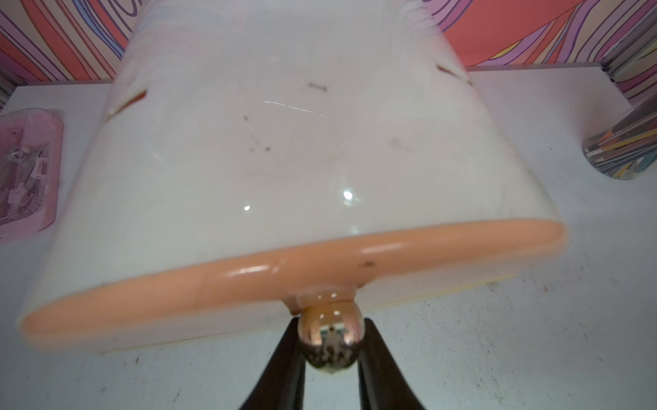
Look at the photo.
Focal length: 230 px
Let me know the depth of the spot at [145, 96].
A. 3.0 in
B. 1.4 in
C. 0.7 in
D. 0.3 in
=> A.
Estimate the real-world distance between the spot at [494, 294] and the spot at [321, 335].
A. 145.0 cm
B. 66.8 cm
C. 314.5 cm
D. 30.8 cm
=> D.
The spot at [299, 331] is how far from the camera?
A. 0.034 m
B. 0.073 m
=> B.
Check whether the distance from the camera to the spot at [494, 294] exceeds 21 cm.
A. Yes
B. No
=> A.
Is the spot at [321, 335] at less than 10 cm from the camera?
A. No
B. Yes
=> B.
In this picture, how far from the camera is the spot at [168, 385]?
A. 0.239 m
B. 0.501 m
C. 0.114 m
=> A.
